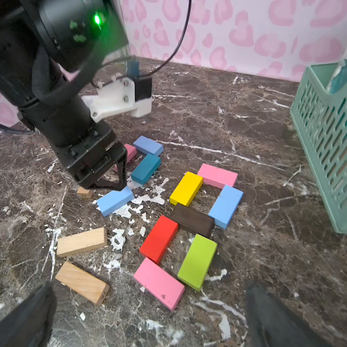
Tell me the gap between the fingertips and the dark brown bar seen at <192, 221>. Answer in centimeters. 20.8 centimetres
